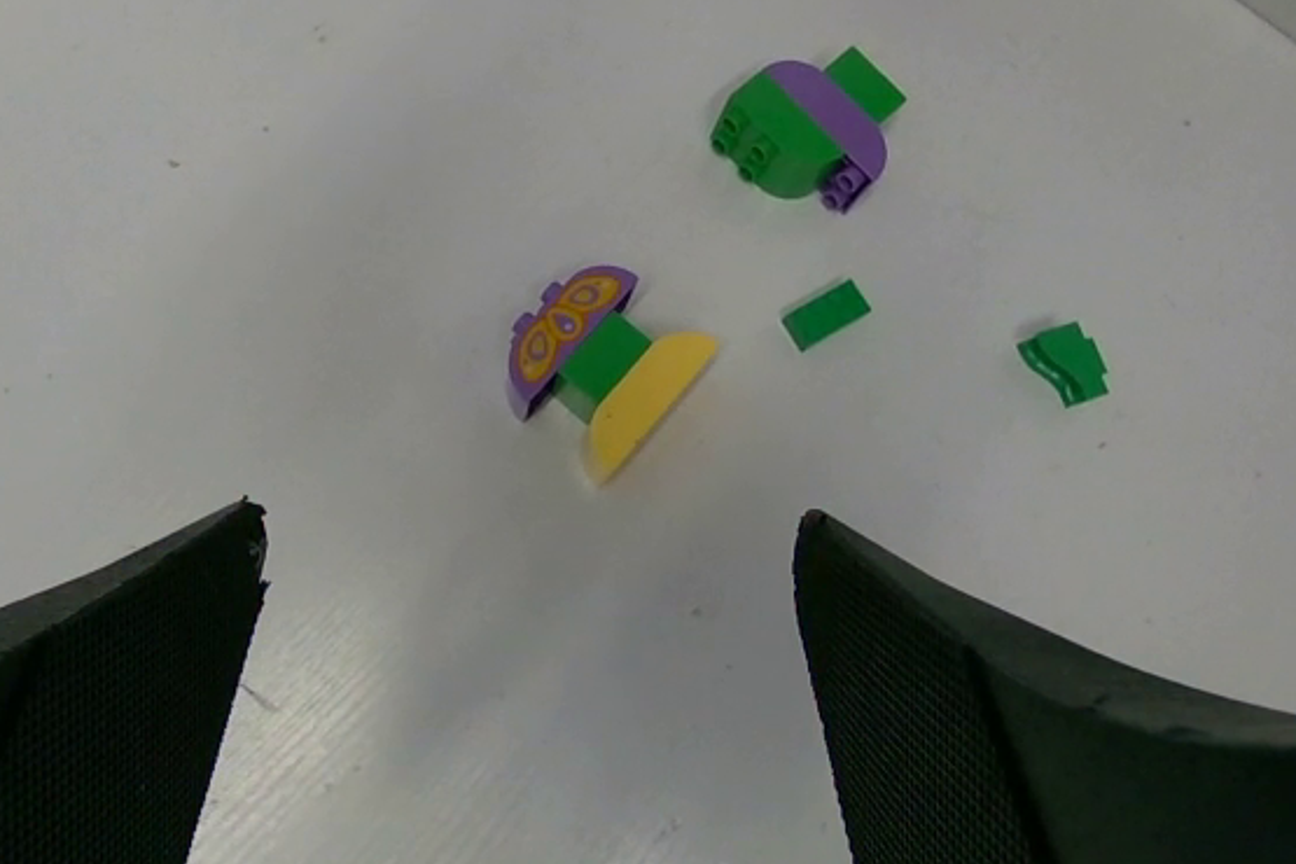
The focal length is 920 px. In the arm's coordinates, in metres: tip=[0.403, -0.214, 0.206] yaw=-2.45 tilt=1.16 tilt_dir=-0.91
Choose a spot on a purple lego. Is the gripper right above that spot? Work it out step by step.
Purple lego: at (547, 335)
Spot straight below the gripper: (509, 606)
Offset right in the image ≈ 0.010 m
Offset up in the image ≈ 0.094 m
Image right, in the arm's axes = (cos(yaw), sin(yaw)) = (cos(-2.45), sin(-2.45)) = (-0.770, -0.638)
Image up, in the arm's axes = (-sin(yaw), cos(yaw)) = (0.638, -0.770)
Move = offset right · image right + offset up · image up = 0.010 · (-0.770, -0.638) + 0.094 · (0.638, -0.770) = (0.052, -0.079) m
New position = tip + move = (0.403, -0.214) + (0.052, -0.079) = (0.455, -0.293) m
Distance to move = √(0.052² + (-0.079)²) = 0.095 m
Lined up (within 0.02 m)? 0.095 ≥ 0.02, so no
